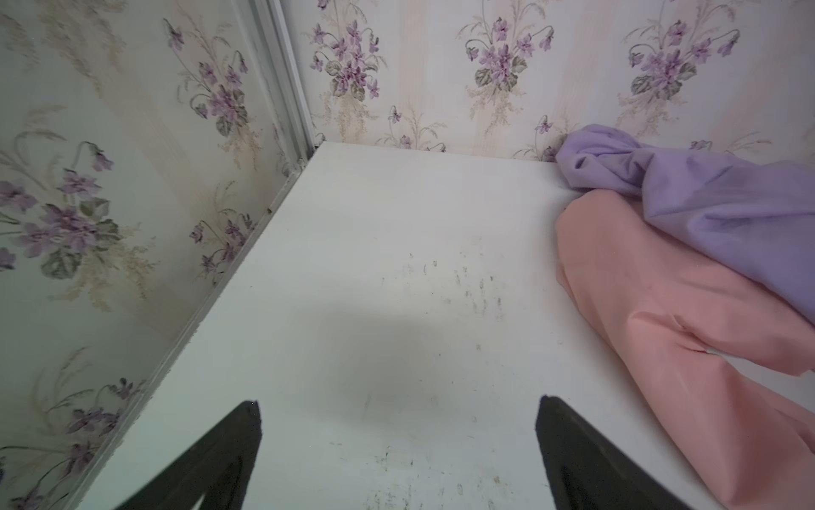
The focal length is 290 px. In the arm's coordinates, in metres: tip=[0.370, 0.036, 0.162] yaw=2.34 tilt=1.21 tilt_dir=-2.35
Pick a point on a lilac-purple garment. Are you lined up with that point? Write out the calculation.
Lilac-purple garment: pixel (737, 208)
Spot straight below the gripper: (412, 481)
Error right in the image ≈ 0.258 m
Error up in the image ≈ 0.144 m
Image right, in the arm's axes = (cos(yaw), sin(yaw)) = (cos(2.34), sin(2.34)) = (-0.696, 0.718)
Image up, in the arm's axes = (-sin(yaw), cos(yaw)) = (-0.718, -0.696)
Move = error right × image right + error up × image up = 0.258 × (-0.696, 0.718) + 0.144 × (-0.718, -0.696) = (-0.283, 0.085) m
Target = tip + move = (0.370, 0.036) + (-0.283, 0.085) = (0.087, 0.121) m
Length of the move = √((-0.283)² + 0.085²) = 0.295 m
Lined up (within 0.02 m)? 0.295 ≥ 0.02, so no
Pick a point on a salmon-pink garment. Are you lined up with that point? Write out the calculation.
Salmon-pink garment: pixel (663, 301)
Spot straight below the gripper: (412, 481)
Error right in the image ≈ 0.184 m
Error up in the image ≈ 0.086 m
Image right, in the arm's axes = (cos(yaw), sin(yaw)) = (cos(2.34), sin(2.34)) = (-0.696, 0.718)
Image up, in the arm's axes = (-sin(yaw), cos(yaw)) = (-0.718, -0.696)
Move = error right × image right + error up × image up = 0.184 × (-0.696, 0.718) + 0.086 × (-0.718, -0.696) = (-0.190, 0.072) m
Target = tip + move = (0.370, 0.036) + (-0.190, 0.072) = (0.180, 0.108) m
Length of the move = √((-0.190)² + 0.072²) = 0.203 m
Lined up (within 0.02 m)? 0.203 ≥ 0.02, so no
